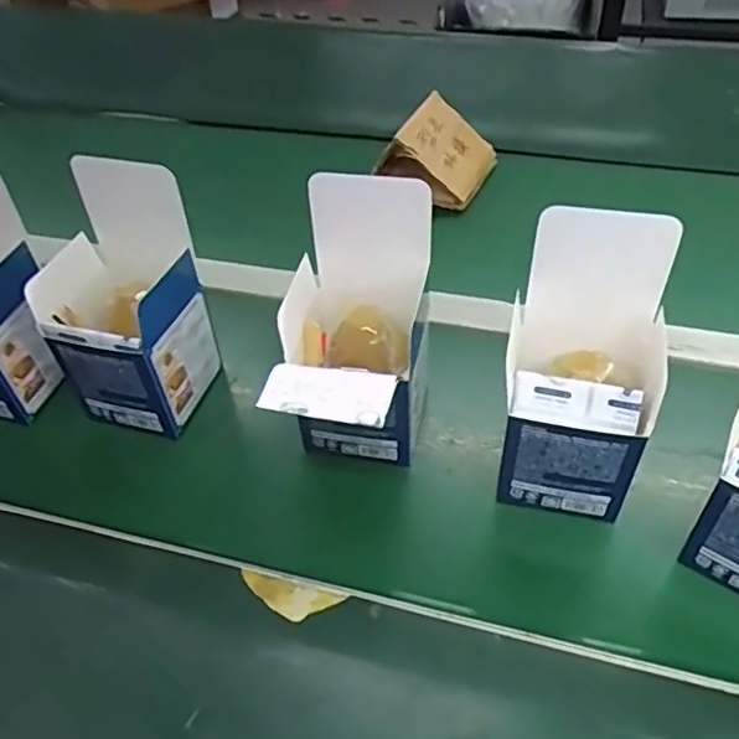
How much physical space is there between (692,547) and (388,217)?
0.278m

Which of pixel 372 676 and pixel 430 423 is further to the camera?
pixel 430 423

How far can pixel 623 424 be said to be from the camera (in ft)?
1.382

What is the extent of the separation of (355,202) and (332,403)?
0.134m

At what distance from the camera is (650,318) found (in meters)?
0.438

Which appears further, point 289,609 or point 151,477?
point 151,477

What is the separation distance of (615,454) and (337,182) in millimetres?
239

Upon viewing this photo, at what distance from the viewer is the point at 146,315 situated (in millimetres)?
462

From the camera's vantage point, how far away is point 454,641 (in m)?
0.409

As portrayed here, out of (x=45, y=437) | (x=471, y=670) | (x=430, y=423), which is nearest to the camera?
(x=471, y=670)

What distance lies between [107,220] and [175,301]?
0.080m

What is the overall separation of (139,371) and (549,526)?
30.0 cm

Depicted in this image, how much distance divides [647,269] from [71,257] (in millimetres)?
382

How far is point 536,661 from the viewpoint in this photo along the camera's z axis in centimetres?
39.7

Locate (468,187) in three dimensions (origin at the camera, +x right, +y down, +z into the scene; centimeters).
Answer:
(10.3, -19.0, 72.7)

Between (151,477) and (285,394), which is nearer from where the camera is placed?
(285,394)

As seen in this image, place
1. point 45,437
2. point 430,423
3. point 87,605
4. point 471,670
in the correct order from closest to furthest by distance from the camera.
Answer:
point 471,670
point 87,605
point 45,437
point 430,423

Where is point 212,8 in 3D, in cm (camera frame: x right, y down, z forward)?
(-54.3, -125.2, 240.3)

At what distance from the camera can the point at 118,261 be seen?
51.7cm

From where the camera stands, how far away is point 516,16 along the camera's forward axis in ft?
8.303

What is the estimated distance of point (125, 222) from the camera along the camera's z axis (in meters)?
0.503

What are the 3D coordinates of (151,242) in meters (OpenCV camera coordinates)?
(-0.163, -0.095, 0.520)

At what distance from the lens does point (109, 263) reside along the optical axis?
0.510m
